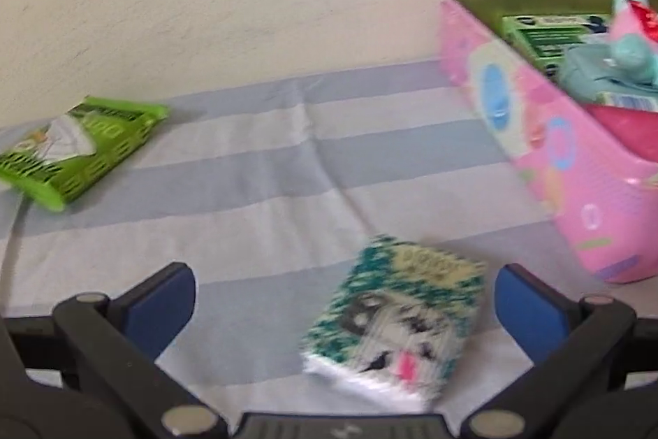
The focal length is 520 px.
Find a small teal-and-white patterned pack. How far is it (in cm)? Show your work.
Pixel: (397, 322)
Edges: (337, 289), (464, 351)
Span in the image = sqrt((464 - 337)**2 + (351 - 289)**2) = 141 px
Actual span ~ 5.9 cm
Distance from the camera = focal length * actual span / span in the image = 520 * 5.9 / 141 = 21.8 cm
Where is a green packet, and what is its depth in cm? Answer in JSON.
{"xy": [75, 149], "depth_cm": 32.7}
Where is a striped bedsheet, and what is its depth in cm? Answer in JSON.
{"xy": [230, 188], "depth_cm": 32.0}
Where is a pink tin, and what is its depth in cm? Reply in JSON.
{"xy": [622, 203], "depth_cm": 21.4}
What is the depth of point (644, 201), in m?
0.206
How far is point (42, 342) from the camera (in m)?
0.081
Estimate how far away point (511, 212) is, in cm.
28.7
